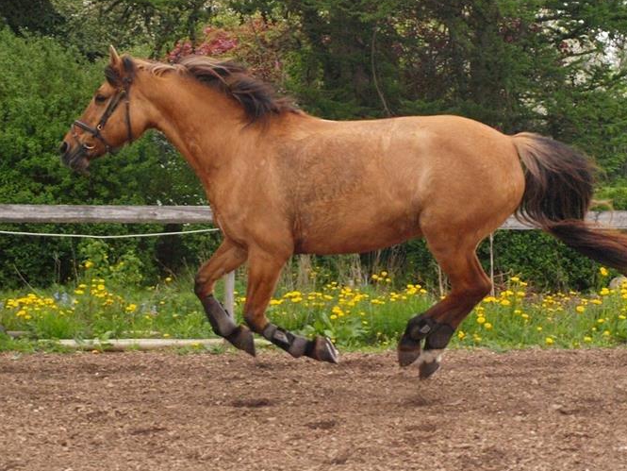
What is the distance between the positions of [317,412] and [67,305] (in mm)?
4559

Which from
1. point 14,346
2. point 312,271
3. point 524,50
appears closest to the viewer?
point 14,346

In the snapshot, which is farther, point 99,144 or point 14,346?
point 14,346

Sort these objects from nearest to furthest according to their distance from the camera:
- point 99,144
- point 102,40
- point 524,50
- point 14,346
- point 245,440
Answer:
1. point 245,440
2. point 99,144
3. point 14,346
4. point 524,50
5. point 102,40

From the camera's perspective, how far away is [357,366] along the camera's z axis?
736 cm

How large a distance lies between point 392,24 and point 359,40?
20.3 inches

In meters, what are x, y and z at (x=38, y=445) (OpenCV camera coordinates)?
(-1.33, 1.02, 5.02)

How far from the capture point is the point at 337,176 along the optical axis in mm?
6035

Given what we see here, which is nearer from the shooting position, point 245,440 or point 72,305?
point 245,440

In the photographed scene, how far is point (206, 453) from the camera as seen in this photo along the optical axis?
484 centimetres

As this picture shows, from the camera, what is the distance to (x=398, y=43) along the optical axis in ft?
47.1

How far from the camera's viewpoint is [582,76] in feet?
54.3

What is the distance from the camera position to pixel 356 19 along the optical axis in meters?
13.7

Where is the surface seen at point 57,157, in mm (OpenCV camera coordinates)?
(-2978, -915, 12031)

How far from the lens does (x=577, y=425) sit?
17.1ft

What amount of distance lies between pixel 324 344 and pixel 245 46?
488 inches

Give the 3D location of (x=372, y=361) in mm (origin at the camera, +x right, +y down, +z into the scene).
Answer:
(440, 935, 7541)

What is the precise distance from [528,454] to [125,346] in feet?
14.8

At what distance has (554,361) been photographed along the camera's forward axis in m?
7.40

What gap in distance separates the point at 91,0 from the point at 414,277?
6.98 metres

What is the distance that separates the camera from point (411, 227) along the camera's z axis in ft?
19.8

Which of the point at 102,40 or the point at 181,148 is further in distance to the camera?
the point at 102,40

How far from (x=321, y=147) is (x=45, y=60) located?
833 centimetres
